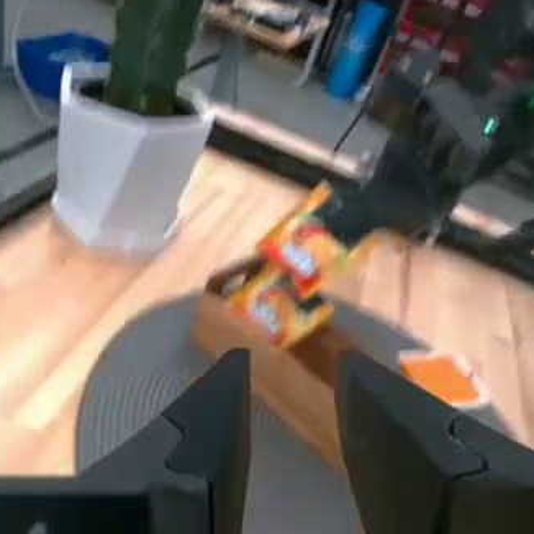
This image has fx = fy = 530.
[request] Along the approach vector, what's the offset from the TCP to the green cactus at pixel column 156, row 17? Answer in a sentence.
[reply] The forward distance from the fingertips along the gripper's axis to the green cactus at pixel column 156, row 17 is 35.8 centimeters.
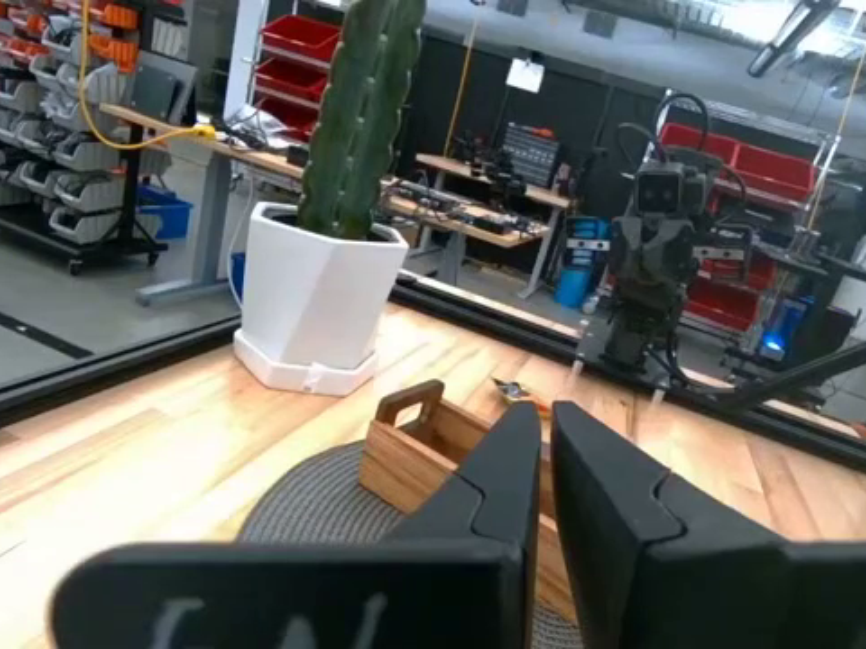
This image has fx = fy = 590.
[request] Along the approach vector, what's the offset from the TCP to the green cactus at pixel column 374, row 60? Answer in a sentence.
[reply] The forward distance from the fingertips along the gripper's axis to the green cactus at pixel column 374, row 60 is 38.9 centimeters.
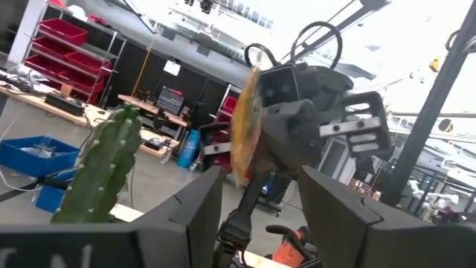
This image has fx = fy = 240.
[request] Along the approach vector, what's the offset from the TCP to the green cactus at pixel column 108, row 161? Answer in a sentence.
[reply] The forward distance from the fingertips along the gripper's axis to the green cactus at pixel column 108, row 161 is 17.0 centimeters.
